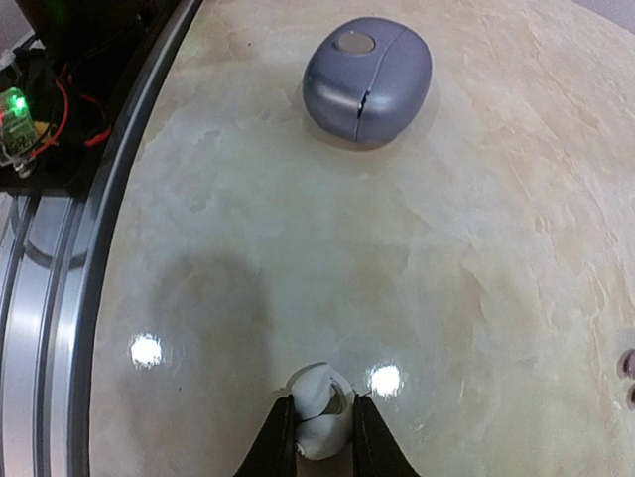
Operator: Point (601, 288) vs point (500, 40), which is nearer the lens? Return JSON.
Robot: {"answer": "point (601, 288)"}
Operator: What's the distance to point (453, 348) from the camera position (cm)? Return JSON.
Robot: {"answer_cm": 10.6}
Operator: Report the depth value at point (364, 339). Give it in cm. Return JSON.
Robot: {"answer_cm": 10.6}
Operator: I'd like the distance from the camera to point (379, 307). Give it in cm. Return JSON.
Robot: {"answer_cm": 11.0}
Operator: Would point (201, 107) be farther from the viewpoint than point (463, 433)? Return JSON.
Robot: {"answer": true}
